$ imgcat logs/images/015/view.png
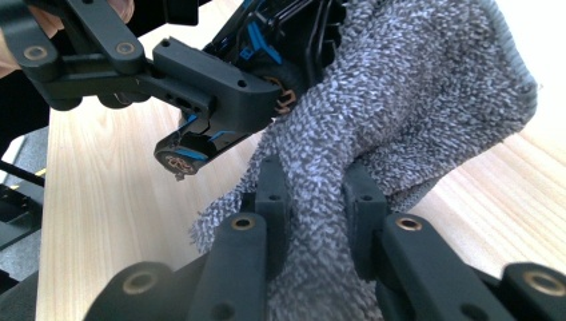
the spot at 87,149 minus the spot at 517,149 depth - 11.6 centimetres
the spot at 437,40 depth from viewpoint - 8.9 centimetres
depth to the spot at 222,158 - 26.0 centimetres
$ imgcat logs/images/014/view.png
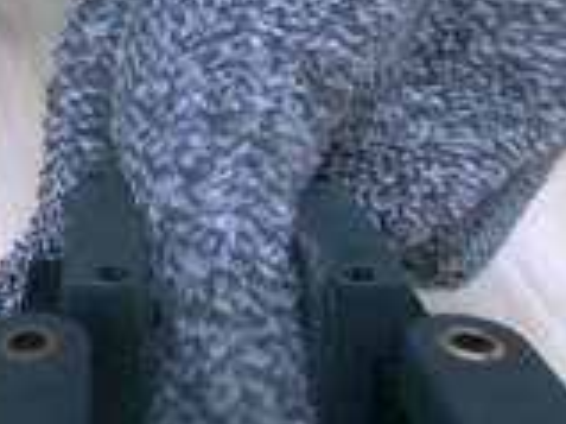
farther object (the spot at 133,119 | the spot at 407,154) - the spot at 407,154
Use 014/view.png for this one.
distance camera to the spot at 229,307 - 8.5 centimetres
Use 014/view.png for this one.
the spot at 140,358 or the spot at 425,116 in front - the spot at 140,358
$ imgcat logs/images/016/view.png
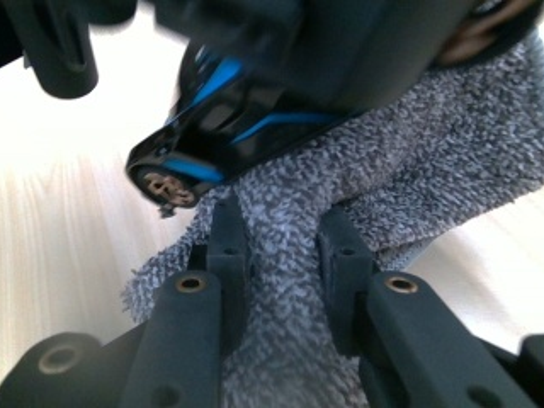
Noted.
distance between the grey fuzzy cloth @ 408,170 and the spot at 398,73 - 7.7 centimetres
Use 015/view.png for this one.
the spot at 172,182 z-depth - 25.8 centimetres
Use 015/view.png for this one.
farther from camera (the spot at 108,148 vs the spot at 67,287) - the spot at 108,148
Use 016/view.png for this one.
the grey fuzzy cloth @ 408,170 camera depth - 12.2 centimetres
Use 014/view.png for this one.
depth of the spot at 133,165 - 9.4 centimetres
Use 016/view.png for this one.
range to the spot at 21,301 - 21.4 centimetres
